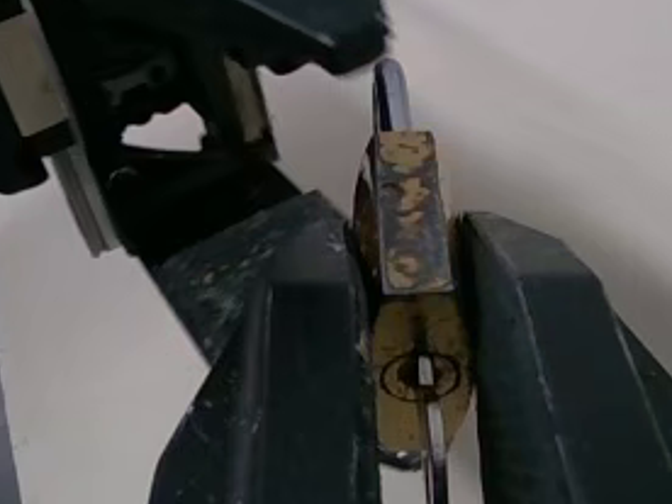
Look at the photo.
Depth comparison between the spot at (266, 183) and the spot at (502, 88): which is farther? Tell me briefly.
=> The spot at (502, 88), I'd say.
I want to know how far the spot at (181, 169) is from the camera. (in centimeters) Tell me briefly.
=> Roughly 15.6 centimetres from the viewpoint.
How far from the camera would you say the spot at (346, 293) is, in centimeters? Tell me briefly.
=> The depth is 7.8 centimetres.
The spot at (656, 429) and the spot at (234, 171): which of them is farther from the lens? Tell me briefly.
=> My answer is the spot at (234, 171).
